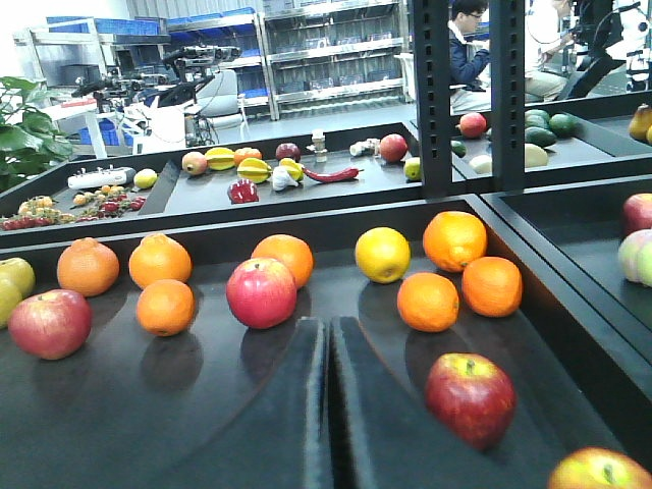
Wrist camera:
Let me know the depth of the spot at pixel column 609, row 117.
1618 millimetres.
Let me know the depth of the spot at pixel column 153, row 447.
505 millimetres.
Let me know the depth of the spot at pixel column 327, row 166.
1489 millimetres.
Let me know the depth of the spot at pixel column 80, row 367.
657 millimetres.
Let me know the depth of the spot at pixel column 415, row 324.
615 millimetres.
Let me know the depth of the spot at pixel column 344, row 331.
108 millimetres.
